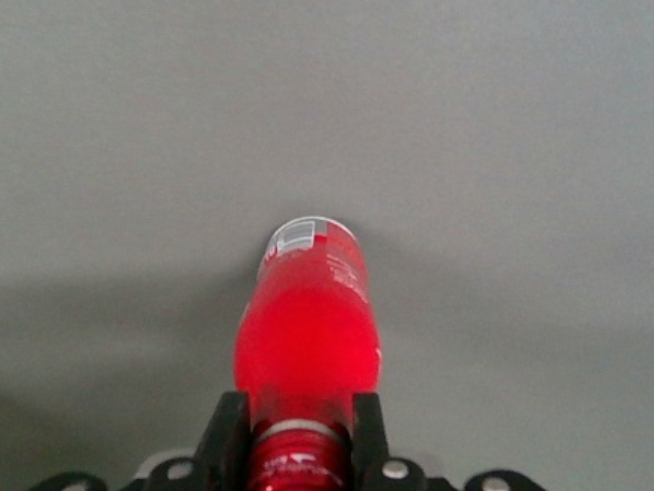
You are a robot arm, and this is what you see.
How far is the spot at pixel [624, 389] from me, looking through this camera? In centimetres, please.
35.3
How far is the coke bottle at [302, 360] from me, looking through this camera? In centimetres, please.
16.0
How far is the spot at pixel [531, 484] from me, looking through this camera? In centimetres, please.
10.2
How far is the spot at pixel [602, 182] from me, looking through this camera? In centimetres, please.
31.5
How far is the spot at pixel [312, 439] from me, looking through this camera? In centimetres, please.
12.7
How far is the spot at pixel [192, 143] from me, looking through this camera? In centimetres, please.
30.0
